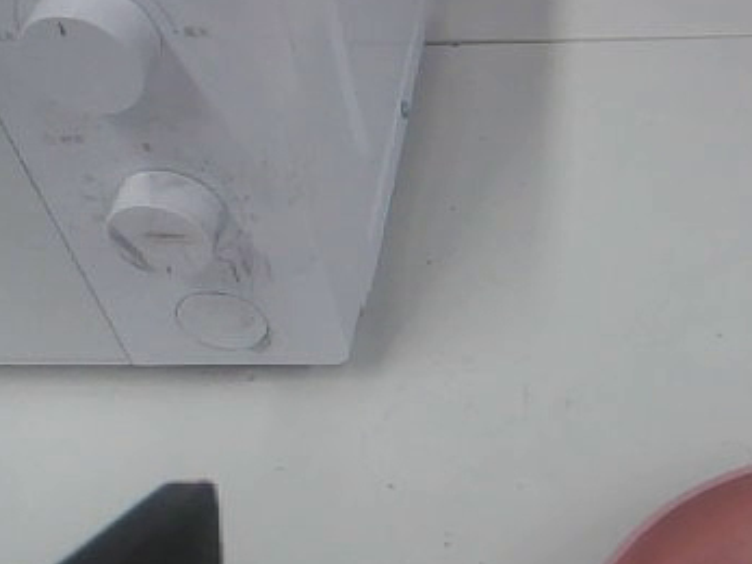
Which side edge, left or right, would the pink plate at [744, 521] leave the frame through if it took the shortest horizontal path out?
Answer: right
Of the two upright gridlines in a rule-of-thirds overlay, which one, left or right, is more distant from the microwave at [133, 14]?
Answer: right
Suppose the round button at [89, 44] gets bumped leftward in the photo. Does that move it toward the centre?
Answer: no
